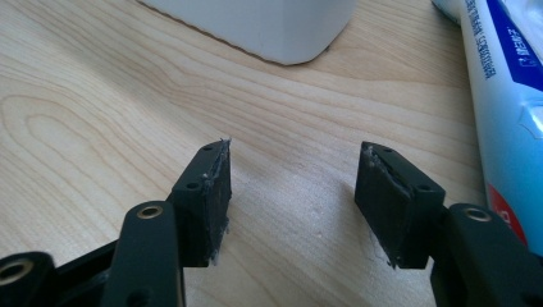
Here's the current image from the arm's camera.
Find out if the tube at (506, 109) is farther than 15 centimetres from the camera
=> no
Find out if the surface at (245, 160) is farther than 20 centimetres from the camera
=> no
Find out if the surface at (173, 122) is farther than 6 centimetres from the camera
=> yes
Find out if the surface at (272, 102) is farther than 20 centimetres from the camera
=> no
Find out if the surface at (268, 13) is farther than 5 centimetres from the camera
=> yes
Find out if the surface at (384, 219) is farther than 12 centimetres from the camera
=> no
